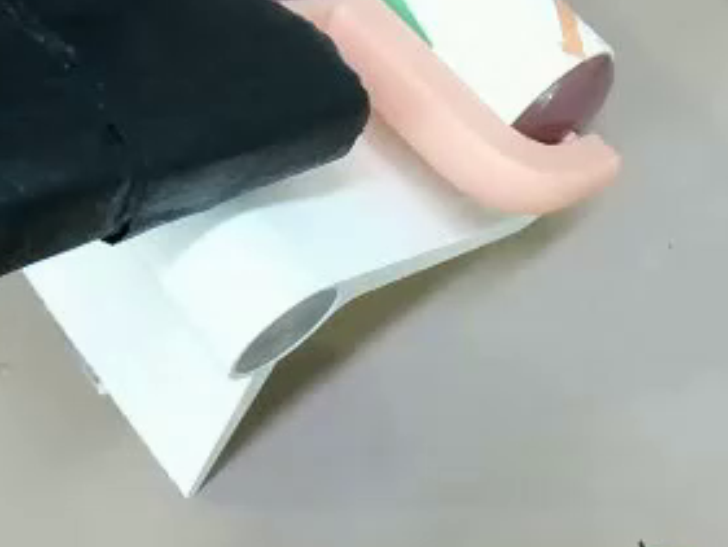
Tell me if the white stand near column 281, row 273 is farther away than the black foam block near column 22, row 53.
Yes
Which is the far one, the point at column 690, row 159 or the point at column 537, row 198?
Looks like the point at column 690, row 159.
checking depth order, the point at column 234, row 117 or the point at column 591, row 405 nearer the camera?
The point at column 234, row 117 is nearer.
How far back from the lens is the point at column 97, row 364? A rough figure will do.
Depth: 0.25 m.
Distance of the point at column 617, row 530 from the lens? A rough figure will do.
That's 0.23 m.
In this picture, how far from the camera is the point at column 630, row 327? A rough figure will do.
It's roughly 0.24 m from the lens.
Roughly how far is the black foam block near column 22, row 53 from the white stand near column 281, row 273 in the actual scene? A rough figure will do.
It's about 0.06 m.
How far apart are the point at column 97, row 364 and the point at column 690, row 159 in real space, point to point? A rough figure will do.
That's roughly 0.17 m.
